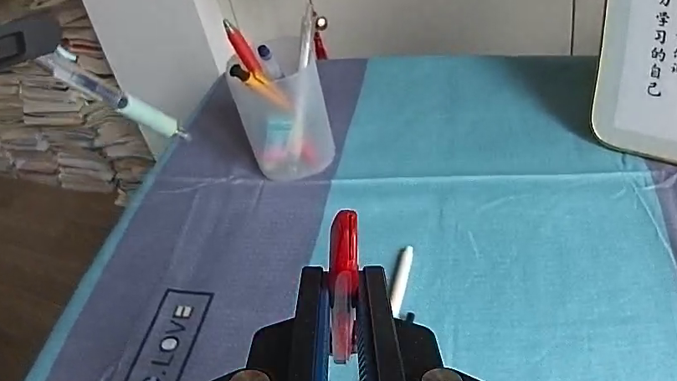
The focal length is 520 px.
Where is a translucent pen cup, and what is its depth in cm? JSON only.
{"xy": [285, 122], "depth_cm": 38.8}
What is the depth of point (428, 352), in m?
0.092
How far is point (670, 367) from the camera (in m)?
0.233
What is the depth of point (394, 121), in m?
0.456
